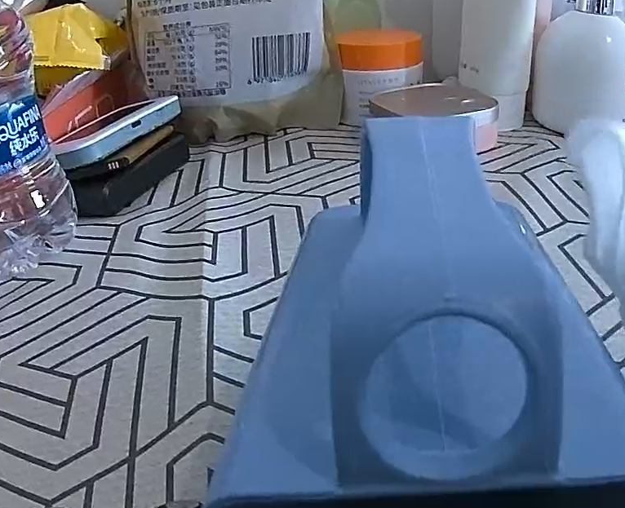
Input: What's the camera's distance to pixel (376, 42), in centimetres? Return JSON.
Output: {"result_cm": 37.1}
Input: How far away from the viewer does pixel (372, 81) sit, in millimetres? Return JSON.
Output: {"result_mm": 374}
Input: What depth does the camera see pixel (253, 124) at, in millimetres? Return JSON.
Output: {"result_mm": 381}
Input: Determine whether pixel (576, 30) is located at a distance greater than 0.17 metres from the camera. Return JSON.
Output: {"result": true}
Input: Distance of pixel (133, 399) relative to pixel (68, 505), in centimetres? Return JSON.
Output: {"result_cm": 4.5}
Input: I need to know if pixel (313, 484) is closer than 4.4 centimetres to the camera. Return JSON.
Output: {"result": false}
